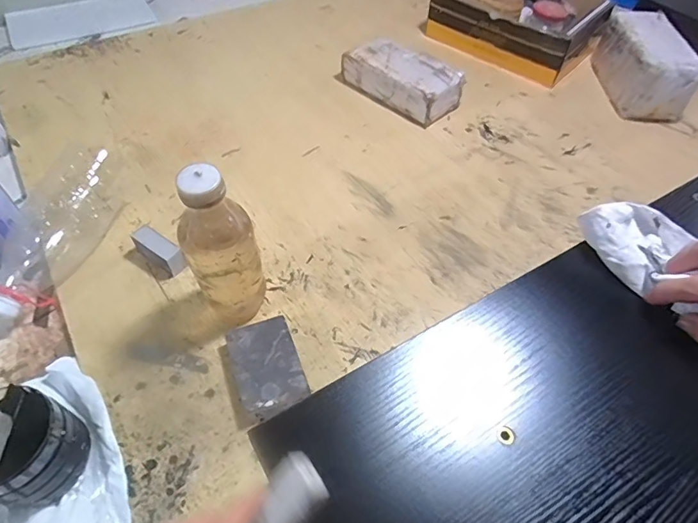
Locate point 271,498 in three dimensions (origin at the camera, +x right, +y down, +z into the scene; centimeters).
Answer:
(-4.4, 13.4, 25.9)

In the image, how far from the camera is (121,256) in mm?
611

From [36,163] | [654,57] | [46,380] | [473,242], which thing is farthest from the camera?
[654,57]

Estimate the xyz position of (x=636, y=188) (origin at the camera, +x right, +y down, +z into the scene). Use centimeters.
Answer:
(47.4, -12.0, 75.5)

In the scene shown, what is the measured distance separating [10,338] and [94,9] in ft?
2.874

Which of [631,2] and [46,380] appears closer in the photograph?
[46,380]

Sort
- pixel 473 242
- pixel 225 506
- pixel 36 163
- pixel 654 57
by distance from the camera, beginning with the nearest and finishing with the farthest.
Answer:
pixel 225 506
pixel 473 242
pixel 36 163
pixel 654 57

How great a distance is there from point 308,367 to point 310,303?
0.087 meters

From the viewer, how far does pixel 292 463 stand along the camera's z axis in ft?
0.858

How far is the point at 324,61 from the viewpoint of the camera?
968 mm

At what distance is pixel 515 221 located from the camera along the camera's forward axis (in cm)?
67.9

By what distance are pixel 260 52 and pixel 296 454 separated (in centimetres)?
91.3

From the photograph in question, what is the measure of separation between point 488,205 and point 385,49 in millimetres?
392

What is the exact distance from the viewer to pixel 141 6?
111.0cm

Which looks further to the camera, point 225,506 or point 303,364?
point 303,364

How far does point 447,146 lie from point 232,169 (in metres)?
0.366

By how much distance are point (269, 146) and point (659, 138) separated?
71.3cm

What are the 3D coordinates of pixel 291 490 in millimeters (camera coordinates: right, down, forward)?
(-32, 128, 256)

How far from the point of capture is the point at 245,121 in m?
0.817

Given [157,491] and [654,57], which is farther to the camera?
[654,57]

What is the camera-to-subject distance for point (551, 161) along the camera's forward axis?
782mm

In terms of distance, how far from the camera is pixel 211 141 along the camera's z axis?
77.9 centimetres

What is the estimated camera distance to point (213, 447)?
0.461 m
